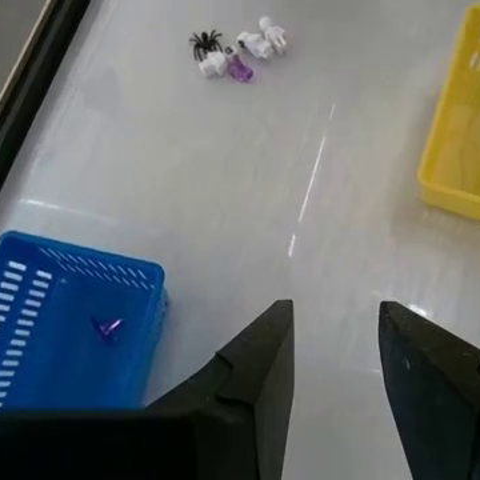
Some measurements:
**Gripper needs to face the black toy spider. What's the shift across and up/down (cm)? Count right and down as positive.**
-9.3, -9.3

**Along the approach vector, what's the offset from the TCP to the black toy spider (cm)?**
31.4

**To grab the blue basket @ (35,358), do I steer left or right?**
left

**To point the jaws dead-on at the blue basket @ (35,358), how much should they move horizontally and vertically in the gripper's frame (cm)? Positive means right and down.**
-19.8, 12.4

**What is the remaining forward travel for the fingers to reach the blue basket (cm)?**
16.1

